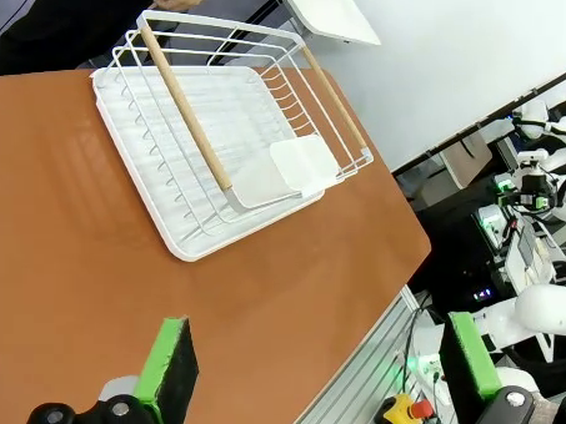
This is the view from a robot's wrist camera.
Distance from the surface at (440, 223) to the surface at (542, 356) in centimetres? Round it. Answer: approx. 92 centimetres
Distance from the surface at (43, 86) to the surface at (139, 311) in centimetres? Round it. Answer: approx. 33 centimetres
Distance from the surface at (486, 205) to the surface at (103, 364) in centimetres? Round it. Answer: approx. 205 centimetres
